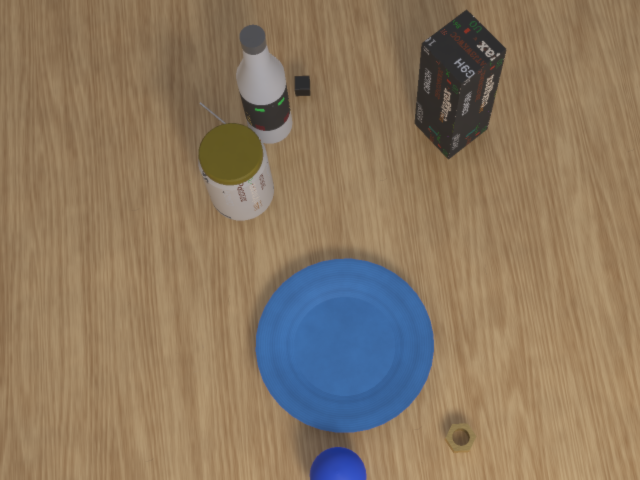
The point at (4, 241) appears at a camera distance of 140 cm.
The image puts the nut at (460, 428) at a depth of 128 cm.
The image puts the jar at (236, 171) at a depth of 128 cm.
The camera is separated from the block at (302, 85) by 143 cm.
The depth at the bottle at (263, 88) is 129 cm.
